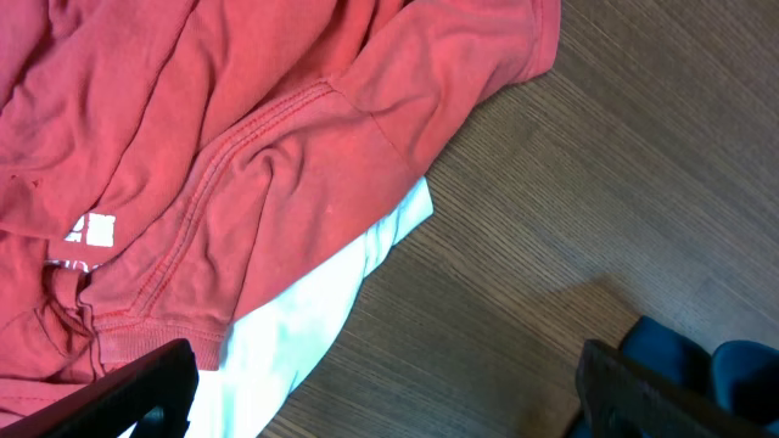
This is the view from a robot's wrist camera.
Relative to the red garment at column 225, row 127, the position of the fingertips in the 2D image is lower.
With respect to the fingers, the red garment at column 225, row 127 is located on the left.
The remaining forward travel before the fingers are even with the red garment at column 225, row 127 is 10.4 cm.
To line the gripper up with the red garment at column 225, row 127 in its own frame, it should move 7.2 cm left and 3.2 cm up.
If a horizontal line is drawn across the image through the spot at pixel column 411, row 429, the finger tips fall above it.
